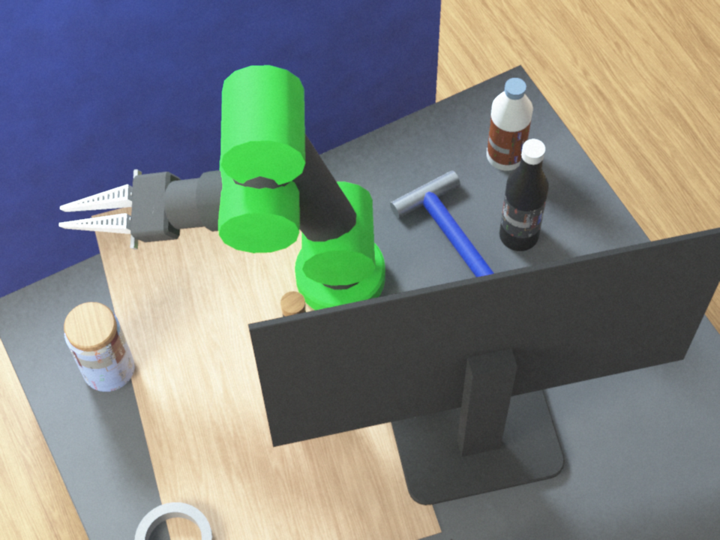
Q: What's the camera's distance to point column 521, row 73? Round it. Tell me briefly.
A: Its depth is about 2.2 m.
Q: What's the camera's distance to the jar located at column 99, row 346? Round it. Tell me briefly.
A: Its depth is about 1.8 m.
Q: What's the camera's distance to the monitor located at column 482, row 359? Round it. Tell me briefly.
A: Its depth is about 1.6 m.
Q: What's the camera's distance to the hammer located at column 442, row 218? Round it. Tell me briefly.
A: Its depth is about 2.0 m.
Q: What's the camera's distance to the bottle located at column 509, row 126? Round it. Tell me briefly.
A: Its depth is about 2.0 m.
